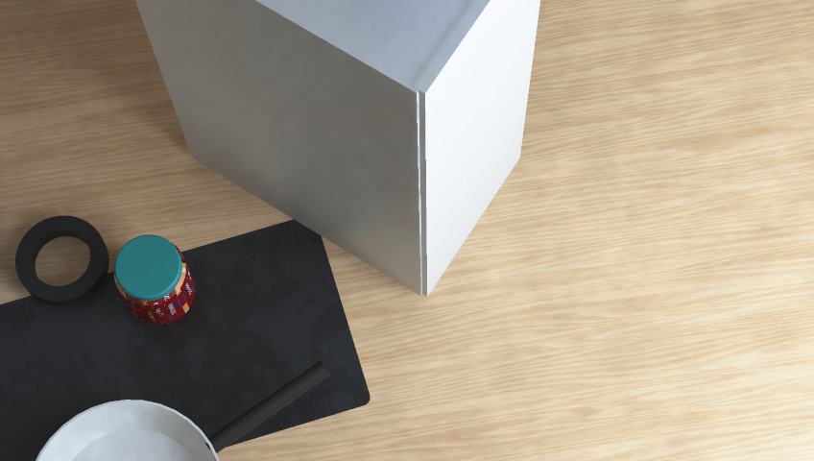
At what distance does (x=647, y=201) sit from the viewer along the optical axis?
211.6 cm

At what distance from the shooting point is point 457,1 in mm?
1532

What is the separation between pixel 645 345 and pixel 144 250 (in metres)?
0.637

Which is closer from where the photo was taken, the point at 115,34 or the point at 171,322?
the point at 171,322

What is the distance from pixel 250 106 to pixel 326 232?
1.001 feet

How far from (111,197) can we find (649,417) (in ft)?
2.458

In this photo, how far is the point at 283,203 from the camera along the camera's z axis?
2076mm

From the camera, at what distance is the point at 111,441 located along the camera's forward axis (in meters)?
2.012

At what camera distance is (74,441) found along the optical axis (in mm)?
1996

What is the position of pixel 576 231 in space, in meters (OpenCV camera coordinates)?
(0.219, 0.002, 2.102)

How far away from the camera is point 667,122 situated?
215.4 centimetres

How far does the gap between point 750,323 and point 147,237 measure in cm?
76.4

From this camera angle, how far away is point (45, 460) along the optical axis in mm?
1972

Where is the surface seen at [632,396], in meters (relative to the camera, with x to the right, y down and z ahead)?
(0.281, 0.207, 2.026)

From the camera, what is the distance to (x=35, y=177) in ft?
7.021

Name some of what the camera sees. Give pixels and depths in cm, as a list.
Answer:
- jar (154, 279): 197.4 cm

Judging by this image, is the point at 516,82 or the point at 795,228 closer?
the point at 516,82

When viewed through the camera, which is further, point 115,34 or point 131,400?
point 115,34
